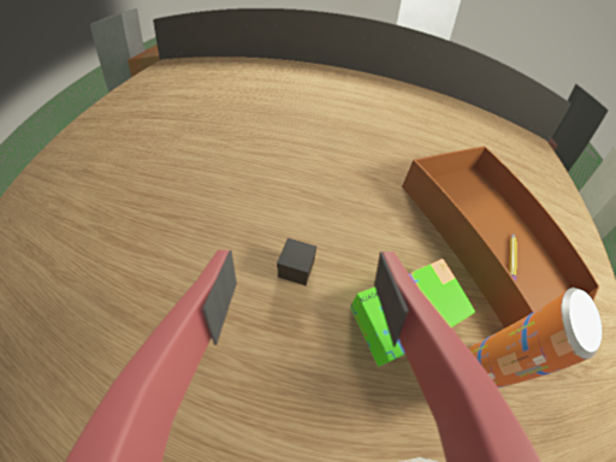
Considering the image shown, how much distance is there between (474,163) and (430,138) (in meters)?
0.10

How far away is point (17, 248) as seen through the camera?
0.777 feet

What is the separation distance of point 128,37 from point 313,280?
1693 millimetres

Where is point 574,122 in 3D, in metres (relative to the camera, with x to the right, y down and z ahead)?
(2.183, -0.892, 1.265)

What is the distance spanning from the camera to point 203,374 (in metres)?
0.20

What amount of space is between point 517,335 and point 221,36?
0.90 meters

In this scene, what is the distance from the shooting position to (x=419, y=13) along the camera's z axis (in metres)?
0.88

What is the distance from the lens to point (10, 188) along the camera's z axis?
309mm

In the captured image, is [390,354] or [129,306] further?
[129,306]

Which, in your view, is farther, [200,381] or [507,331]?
[200,381]

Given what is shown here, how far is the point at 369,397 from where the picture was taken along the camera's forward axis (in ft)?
0.64

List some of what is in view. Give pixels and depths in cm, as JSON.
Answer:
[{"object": "box", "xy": [434, 289], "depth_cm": 22.6}, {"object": "block", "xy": [296, 261], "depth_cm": 23.8}, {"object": "can", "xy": [543, 341], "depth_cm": 11.9}, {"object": "pen", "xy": [513, 256], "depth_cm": 27.8}, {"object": "tray", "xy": [497, 221], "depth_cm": 32.5}]

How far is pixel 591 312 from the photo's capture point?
4.07 inches

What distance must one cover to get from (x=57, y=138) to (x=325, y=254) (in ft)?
2.21

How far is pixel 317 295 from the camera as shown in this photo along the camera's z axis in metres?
0.25

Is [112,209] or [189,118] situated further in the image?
[189,118]

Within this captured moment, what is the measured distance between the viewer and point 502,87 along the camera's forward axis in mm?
520

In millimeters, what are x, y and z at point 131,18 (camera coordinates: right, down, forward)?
(-995, -1199, 927)
